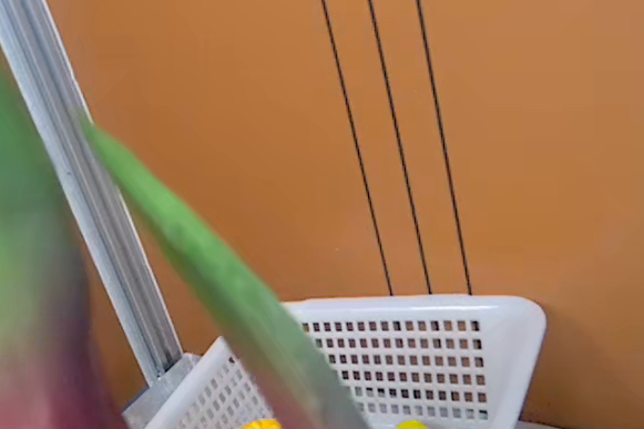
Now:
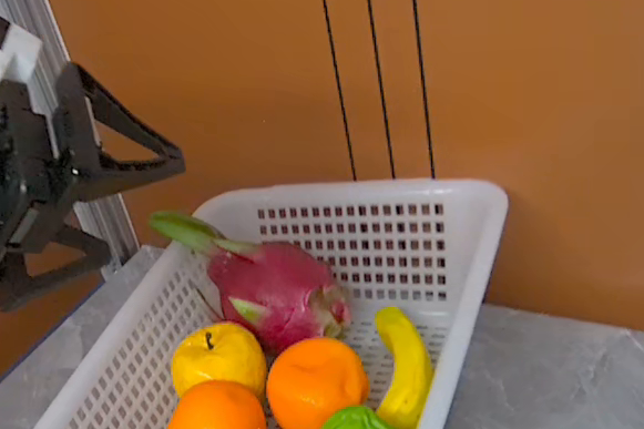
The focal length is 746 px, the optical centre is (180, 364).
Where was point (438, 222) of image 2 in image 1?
[476, 338]
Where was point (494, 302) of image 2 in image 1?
[536, 421]
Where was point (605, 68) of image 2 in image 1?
[640, 187]
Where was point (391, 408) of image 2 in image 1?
out of view
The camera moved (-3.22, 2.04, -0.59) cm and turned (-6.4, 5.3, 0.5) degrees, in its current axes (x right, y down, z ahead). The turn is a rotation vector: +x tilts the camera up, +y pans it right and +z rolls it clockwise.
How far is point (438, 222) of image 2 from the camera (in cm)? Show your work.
Same point in image 1: (476, 338)
Lens distortion: small, but non-square pixels can throw off triangulation
Depth ≈ 60.4 cm
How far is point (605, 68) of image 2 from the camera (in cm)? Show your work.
Same point in image 1: (640, 187)
Lens distortion: small, but non-square pixels can throw off triangulation
Depth ≈ 48.8 cm
